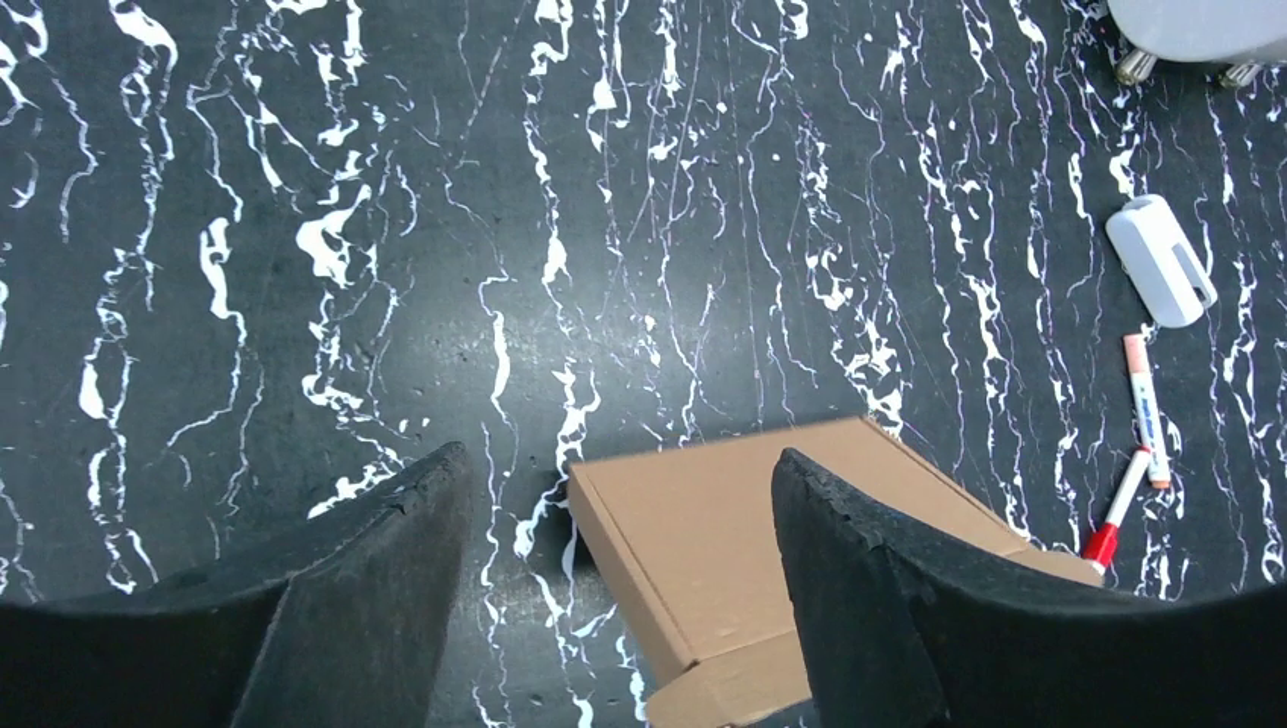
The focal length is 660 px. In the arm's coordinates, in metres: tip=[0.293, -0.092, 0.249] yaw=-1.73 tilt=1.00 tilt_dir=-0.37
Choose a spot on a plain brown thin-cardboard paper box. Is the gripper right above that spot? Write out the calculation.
Plain brown thin-cardboard paper box: at (673, 508)
Spot straight below the gripper: (497, 435)
Gap right in the picture ≈ 0.082 m
Gap up in the picture ≈ -0.036 m
Picture right, in the arm's axes = (cos(yaw), sin(yaw)) = (cos(-1.73), sin(-1.73)) = (-0.159, -0.987)
Picture up, in the arm's axes = (-sin(yaw), cos(yaw)) = (0.987, -0.159)
Move = gap right × picture right + gap up × picture up = 0.082 × (-0.159, -0.987) + (-0.036) × (0.987, -0.159) = (-0.049, -0.075) m
New position = tip + move = (0.293, -0.092) + (-0.049, -0.075) = (0.244, -0.167) m
Length of the move = √((-0.049)² + (-0.075)²) = 0.090 m
Lined up (within 0.02 m)? 0.090 ≥ 0.02, so no
